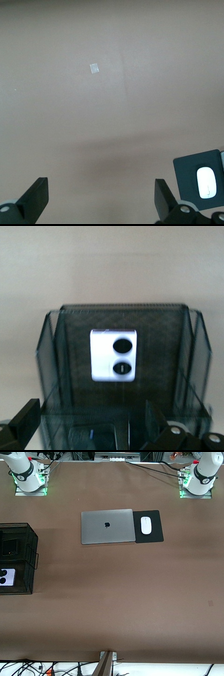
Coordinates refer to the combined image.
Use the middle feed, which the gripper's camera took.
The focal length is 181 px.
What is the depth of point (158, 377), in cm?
39.4
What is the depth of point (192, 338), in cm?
30.1
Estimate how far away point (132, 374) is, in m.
0.395
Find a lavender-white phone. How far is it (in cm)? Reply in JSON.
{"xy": [113, 355], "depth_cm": 37.9}
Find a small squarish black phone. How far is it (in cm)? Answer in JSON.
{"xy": [92, 436], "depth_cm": 28.1}
